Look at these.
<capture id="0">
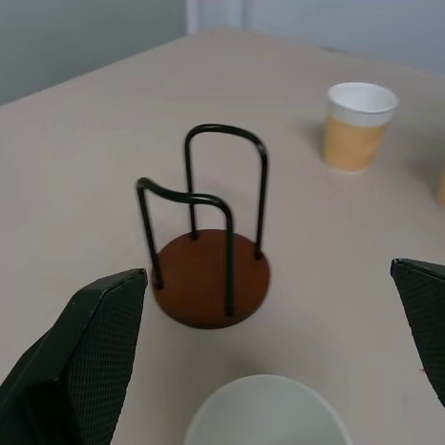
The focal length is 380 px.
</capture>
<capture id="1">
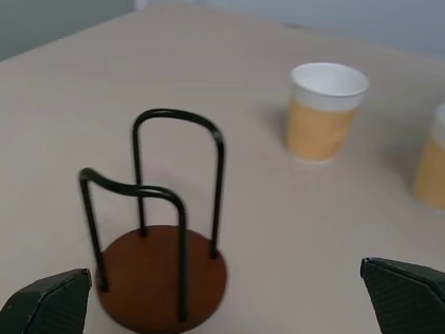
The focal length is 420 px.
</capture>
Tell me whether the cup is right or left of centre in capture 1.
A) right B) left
A
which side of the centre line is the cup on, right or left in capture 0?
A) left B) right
B
